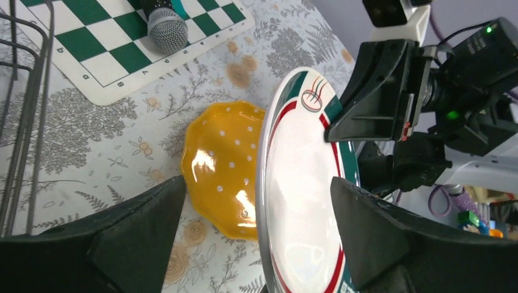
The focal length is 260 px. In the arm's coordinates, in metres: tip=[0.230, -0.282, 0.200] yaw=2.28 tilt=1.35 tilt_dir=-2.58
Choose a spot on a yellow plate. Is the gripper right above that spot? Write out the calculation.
Yellow plate: at (223, 131)
Going straight down, the gripper lands at: (163, 225)
Offset right in the picture ≈ 0.060 m
Offset up in the picture ≈ 0.131 m
Picture right, in the arm's axes = (cos(yaw), sin(yaw)) = (cos(2.28), sin(2.28)) = (-0.651, 0.759)
Picture up, in the arm's axes = (-sin(yaw), cos(yaw)) = (-0.759, -0.651)
Move = offset right · picture right + offset up · picture up = 0.060 · (-0.651, 0.759) + 0.131 · (-0.759, -0.651) = (-0.138, -0.040) m
New position = tip + move = (0.230, -0.282) + (-0.138, -0.040) = (0.092, -0.322) m
Distance to move = √((-0.138)² + (-0.040)²) = 0.144 m
Lined up (within 0.02 m)? 0.144 ≥ 0.02, so no
